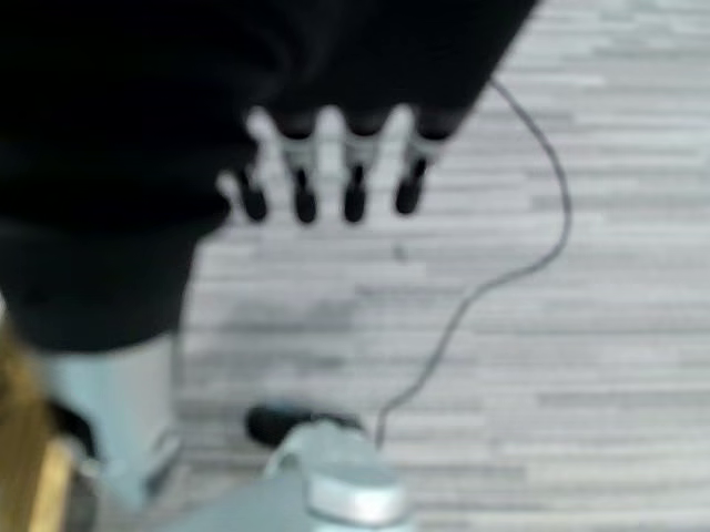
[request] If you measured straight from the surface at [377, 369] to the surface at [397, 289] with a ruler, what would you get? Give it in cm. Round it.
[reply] about 15 cm
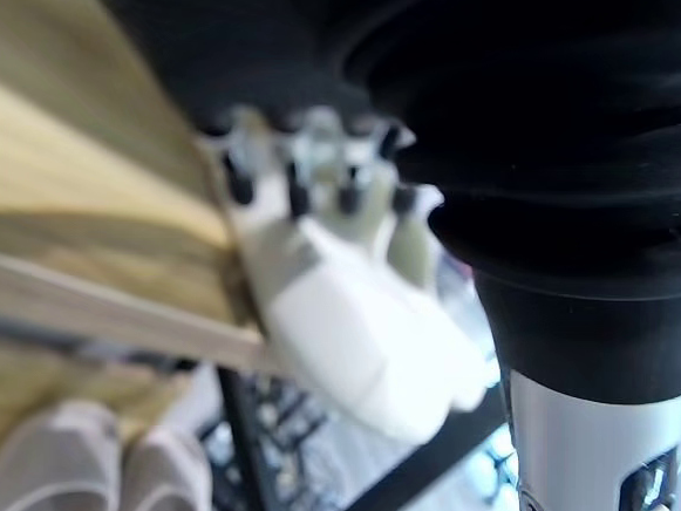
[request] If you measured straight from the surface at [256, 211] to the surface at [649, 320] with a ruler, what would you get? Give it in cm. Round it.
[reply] about 17 cm
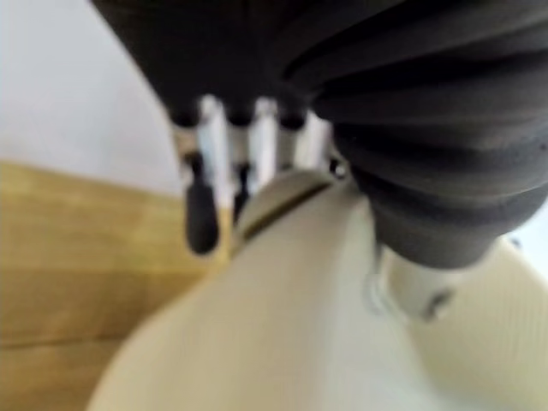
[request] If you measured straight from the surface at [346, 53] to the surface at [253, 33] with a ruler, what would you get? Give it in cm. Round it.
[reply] about 3 cm
